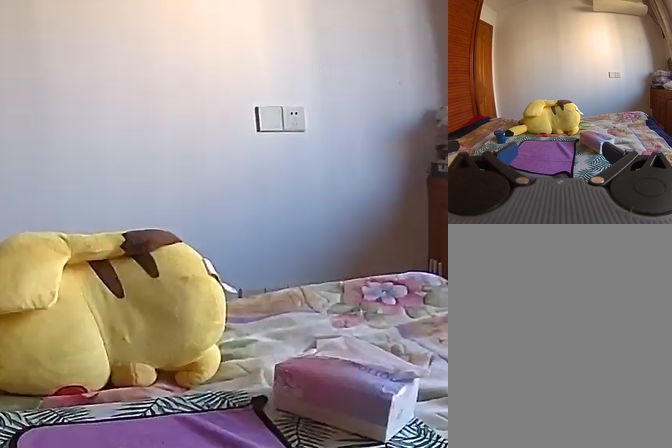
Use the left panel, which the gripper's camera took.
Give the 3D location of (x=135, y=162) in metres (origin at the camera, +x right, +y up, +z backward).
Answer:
(-0.261, 0.185, -1.743)

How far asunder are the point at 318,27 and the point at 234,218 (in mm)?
705

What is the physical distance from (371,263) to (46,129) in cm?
115.0

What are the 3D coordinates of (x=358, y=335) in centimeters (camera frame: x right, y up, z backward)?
(23.2, -17.9, -96.5)

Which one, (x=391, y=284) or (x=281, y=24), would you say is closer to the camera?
(x=391, y=284)

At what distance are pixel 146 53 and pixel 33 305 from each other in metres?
1.203

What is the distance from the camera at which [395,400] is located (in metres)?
0.559

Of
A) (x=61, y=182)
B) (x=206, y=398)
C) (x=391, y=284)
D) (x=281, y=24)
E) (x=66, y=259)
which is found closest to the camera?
(x=206, y=398)

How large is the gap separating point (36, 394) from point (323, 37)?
1.562 meters

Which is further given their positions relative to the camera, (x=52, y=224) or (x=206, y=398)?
(x=52, y=224)

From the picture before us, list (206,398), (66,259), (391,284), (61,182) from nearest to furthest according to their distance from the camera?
(206,398), (66,259), (391,284), (61,182)

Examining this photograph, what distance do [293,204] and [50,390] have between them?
1.300 meters

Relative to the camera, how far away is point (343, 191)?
1934 mm

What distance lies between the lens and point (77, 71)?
1670 mm

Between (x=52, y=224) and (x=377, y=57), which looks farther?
(x=377, y=57)

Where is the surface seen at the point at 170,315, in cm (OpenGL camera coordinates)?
(-7.1, -12.1, -77.1)

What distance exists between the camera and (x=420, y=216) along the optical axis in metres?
2.021

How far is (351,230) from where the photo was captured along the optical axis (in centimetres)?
195.3

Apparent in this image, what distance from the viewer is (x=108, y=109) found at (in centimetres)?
170.6

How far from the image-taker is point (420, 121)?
199.1 cm

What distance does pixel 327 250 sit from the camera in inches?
76.28

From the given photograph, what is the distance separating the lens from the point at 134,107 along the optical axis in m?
1.728

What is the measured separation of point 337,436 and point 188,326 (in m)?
0.277
